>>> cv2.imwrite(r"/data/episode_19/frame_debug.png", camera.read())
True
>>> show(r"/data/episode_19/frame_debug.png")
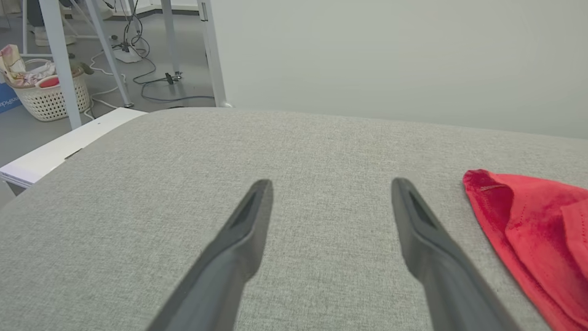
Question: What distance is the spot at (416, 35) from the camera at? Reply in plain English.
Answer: Depth: 0.530 m.

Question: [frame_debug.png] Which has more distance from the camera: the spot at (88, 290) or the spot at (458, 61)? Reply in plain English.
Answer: The spot at (458, 61) is further away.

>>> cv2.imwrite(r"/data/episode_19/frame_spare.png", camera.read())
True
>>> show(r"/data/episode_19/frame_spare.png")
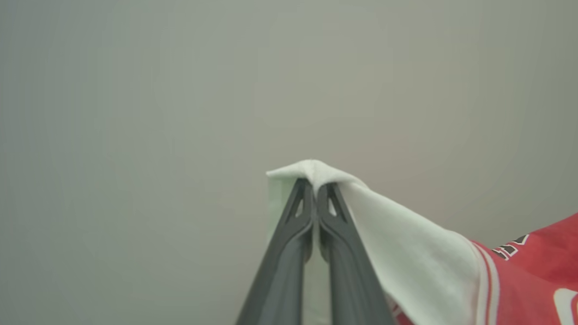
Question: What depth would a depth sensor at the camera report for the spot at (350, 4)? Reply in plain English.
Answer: 0.316 m or so.

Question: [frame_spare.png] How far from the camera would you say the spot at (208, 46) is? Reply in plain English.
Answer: Estimated at 0.298 m.

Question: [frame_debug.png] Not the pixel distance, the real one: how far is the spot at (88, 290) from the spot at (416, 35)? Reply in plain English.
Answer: Best guess: 0.582 m.

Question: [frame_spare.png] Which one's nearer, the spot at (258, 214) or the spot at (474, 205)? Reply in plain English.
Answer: The spot at (258, 214) is closer.

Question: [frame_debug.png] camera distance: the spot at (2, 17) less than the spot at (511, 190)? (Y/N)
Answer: N

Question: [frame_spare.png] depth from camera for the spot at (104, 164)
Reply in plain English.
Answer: Around 0.306 m.

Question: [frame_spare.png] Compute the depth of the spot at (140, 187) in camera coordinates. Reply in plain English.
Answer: The spot at (140, 187) sits about 0.318 m away.

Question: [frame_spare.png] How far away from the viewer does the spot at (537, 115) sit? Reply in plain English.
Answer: I'd say 0.433 m.

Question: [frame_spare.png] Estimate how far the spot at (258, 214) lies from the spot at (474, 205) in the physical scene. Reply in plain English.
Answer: It comes to 0.354 m.

